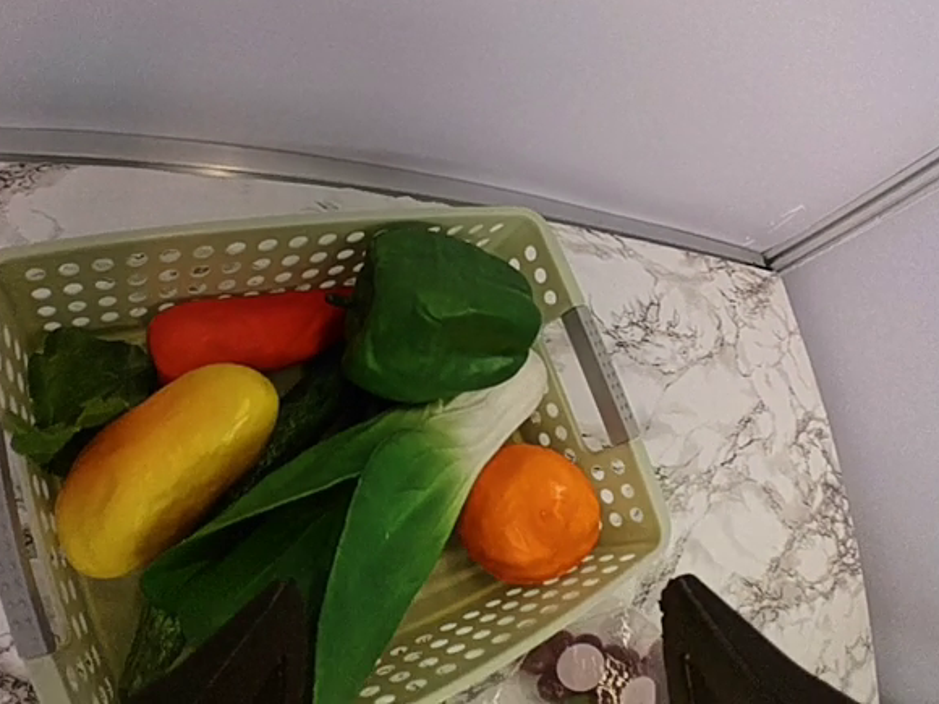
jaw alignment to the basket at (470, 623): Left 5 millimetres; down 147 millimetres
required lateral move for the green pepper at (441, 319): Left
the basket at (470, 623) ahead of fingertips along the gripper's pointing direction: 100 millimetres
